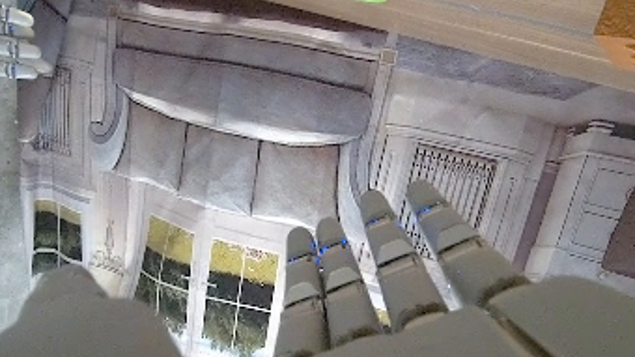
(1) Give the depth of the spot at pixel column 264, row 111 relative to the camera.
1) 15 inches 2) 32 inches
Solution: 2
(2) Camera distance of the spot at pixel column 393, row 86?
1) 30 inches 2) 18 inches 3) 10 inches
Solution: 1
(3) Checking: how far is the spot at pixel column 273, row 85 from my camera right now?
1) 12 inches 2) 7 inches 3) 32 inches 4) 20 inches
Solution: 3
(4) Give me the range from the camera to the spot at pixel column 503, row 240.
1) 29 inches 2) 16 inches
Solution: 1
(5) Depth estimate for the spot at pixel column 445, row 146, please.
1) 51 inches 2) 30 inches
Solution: 2
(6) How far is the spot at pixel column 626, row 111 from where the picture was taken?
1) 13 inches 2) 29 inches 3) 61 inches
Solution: 2
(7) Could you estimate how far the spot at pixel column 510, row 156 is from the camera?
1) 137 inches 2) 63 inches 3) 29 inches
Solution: 3
